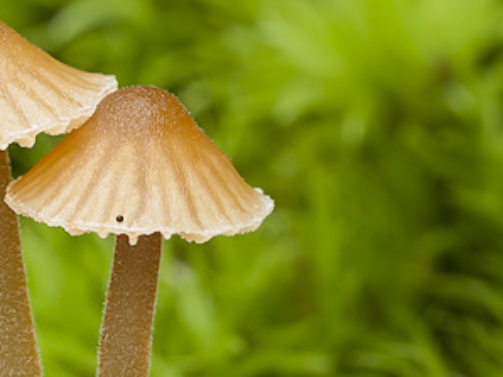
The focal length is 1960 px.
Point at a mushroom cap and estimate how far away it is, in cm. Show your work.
Position in the image: (140, 176)
Edge pixels: (12, 183), (269, 196)
Apparent size = sqrt((269 - 12)**2 + (196 - 183)**2) = 257 px
Physical size ~ 1.4 cm
Distance = focal length * physical size / apparent size = 1960 * 1.4 / 257 = 10.7 cm
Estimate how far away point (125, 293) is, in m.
0.11
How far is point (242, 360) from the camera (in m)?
0.15
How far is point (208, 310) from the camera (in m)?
0.15
